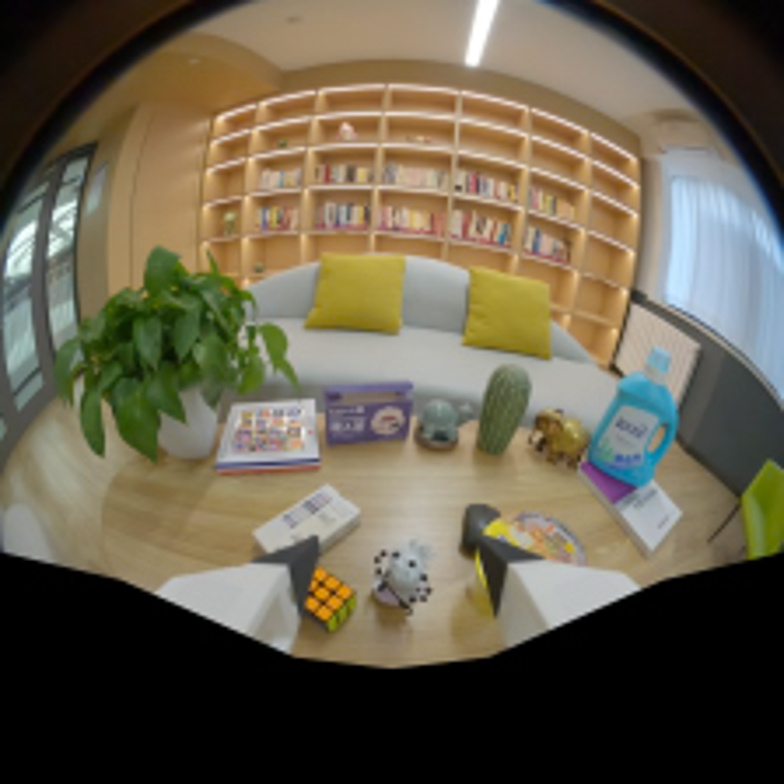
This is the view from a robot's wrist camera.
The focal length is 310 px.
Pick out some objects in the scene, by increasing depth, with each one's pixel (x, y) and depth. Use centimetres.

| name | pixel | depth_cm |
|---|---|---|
| cow figurine | [400, 575] | 26.1 |
| rubik's cube | [330, 600] | 26.4 |
| book | [327, 516] | 39.5 |
| blue detergent bottle | [642, 404] | 42.3 |
| green cactus | [505, 397] | 50.8 |
| book | [257, 435] | 52.9 |
| golden elephant figurine | [554, 435] | 53.5 |
| purple box | [379, 411] | 56.0 |
| gray teapot | [439, 425] | 56.6 |
| yellow pillow | [509, 313] | 121.6 |
| yellow pillow | [355, 292] | 125.7 |

